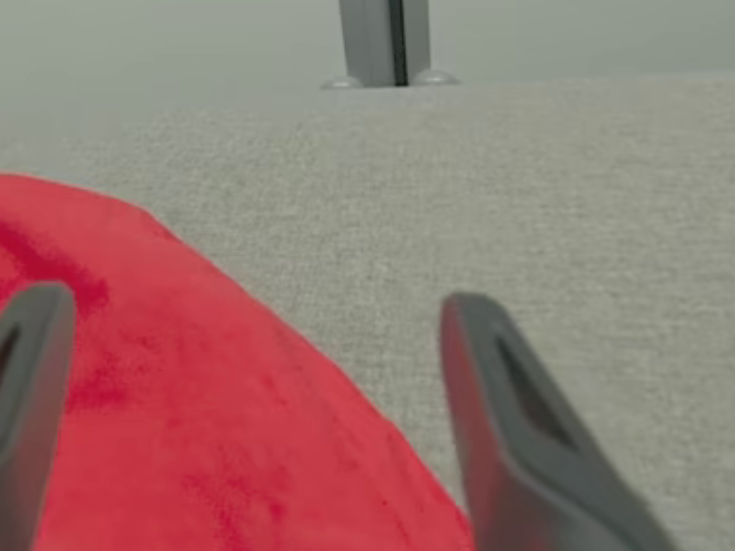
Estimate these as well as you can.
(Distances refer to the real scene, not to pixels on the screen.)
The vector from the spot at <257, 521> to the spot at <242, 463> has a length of 1.6 cm.
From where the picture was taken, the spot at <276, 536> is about 19.4 cm away.
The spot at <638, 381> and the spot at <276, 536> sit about 9.9 cm from each other.
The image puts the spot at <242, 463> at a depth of 21.0 cm.
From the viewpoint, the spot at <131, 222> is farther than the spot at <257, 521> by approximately 7.3 cm.
